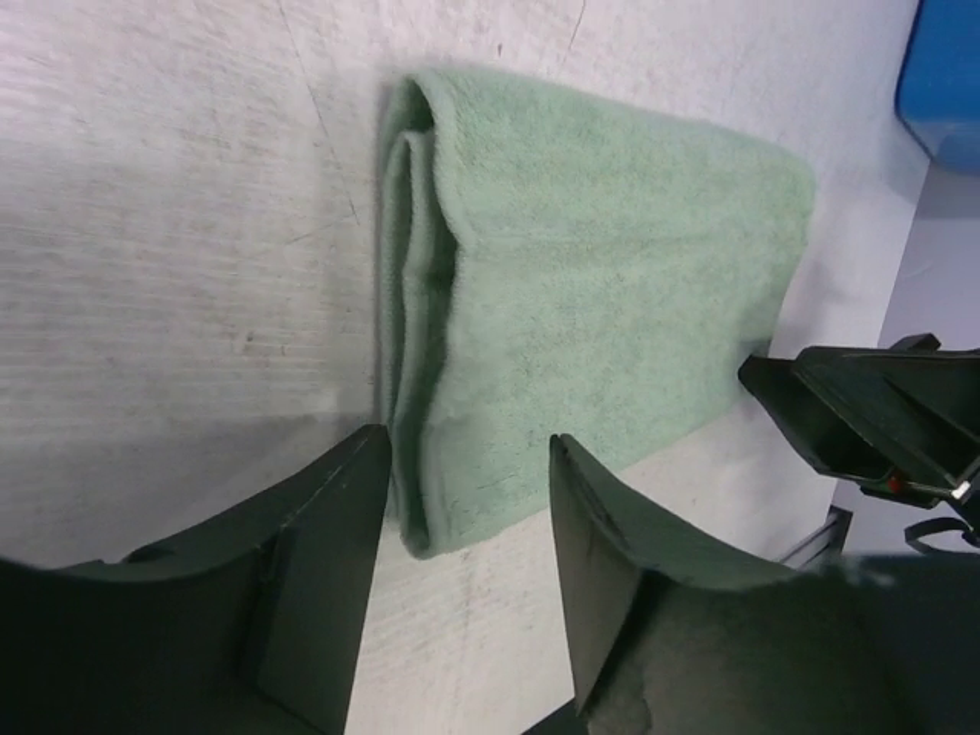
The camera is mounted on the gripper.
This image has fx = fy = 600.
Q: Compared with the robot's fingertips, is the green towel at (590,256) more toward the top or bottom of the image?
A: Top.
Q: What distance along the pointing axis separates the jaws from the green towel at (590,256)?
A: 7.8 cm.
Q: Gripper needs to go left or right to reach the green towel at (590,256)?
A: Right.
